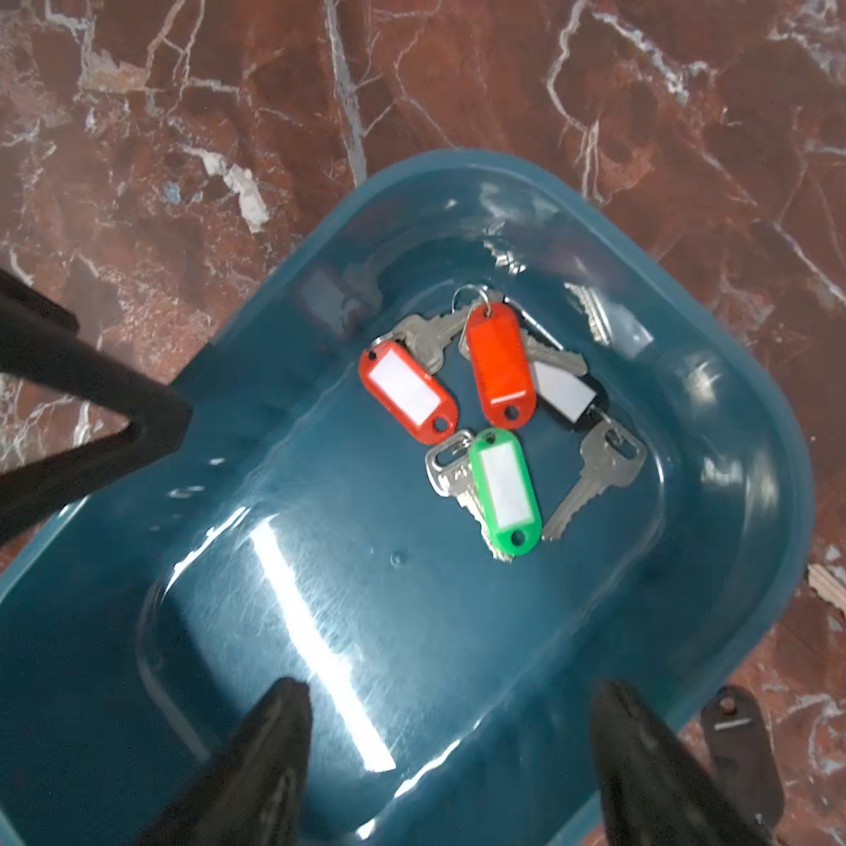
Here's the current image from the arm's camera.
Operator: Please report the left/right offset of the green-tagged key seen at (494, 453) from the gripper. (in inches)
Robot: right by 0.7
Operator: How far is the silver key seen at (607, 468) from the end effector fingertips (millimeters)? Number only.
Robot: 120
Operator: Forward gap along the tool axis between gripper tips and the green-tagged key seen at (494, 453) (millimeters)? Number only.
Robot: 105
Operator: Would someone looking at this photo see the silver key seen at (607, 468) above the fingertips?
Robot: Yes.
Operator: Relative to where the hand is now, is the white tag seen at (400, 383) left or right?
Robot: left
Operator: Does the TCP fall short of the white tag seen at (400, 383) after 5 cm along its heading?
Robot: Yes.
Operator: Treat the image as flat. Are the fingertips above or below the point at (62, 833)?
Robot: Above.
